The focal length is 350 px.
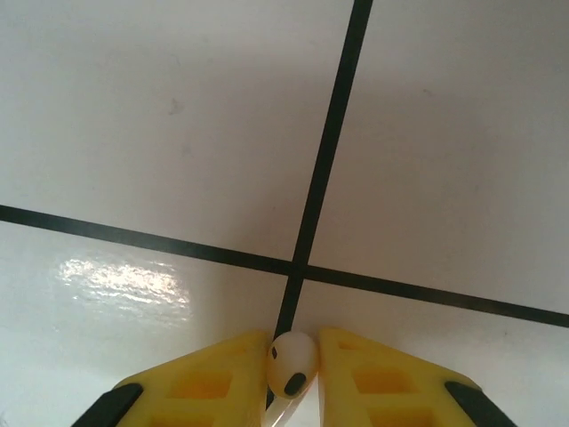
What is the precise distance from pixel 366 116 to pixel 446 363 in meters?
0.07

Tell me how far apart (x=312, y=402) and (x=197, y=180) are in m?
0.07

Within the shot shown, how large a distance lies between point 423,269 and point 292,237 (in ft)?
0.11

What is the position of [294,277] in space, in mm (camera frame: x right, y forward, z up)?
(3, 88, -15)

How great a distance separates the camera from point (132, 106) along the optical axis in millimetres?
77

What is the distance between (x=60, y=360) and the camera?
93 millimetres

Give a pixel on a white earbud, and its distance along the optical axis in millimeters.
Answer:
(292, 360), 85 millimeters

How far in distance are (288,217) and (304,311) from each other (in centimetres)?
2.6

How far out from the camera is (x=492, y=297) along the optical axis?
0.301 ft

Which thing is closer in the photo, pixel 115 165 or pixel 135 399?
pixel 135 399

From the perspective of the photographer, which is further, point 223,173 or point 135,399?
point 223,173

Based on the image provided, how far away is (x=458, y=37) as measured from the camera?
75mm

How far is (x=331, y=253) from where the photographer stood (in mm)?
87

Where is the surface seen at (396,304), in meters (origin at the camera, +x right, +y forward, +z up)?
(0.029, 0.091, -0.023)

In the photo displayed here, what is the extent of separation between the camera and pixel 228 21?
0.07 metres

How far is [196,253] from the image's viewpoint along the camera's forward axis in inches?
3.38

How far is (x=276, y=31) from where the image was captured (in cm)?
7.4

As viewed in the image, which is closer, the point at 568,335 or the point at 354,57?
the point at 354,57
